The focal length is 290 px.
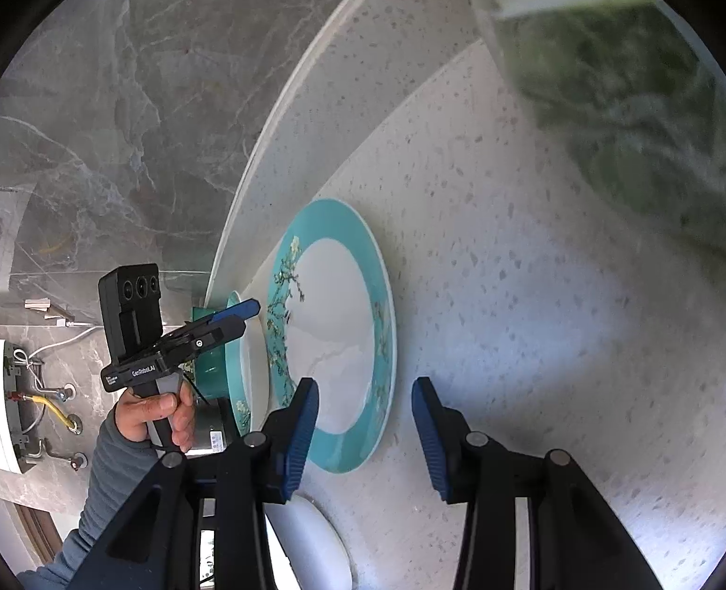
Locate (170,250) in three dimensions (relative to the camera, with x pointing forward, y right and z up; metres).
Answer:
(0.415, -0.330, 0.082)

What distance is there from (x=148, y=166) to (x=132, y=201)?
0.265ft

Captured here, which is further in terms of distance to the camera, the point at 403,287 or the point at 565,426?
the point at 403,287

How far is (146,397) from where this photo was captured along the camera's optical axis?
0.20 meters

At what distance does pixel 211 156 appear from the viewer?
0.26 metres

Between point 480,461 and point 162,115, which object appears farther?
point 162,115

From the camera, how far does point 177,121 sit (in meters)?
0.20

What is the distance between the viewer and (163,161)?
24.6cm

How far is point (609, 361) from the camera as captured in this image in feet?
0.21

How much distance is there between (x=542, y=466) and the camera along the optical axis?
6.5cm

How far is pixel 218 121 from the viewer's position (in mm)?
218

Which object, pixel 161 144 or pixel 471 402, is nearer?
pixel 471 402

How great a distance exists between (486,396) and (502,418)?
12mm

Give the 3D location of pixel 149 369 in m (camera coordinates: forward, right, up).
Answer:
(0.179, -0.171, -0.057)

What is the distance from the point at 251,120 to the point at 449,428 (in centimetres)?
28.7

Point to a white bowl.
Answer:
[316, 550]

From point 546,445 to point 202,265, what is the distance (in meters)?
0.55

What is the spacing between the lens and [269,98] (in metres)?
0.20
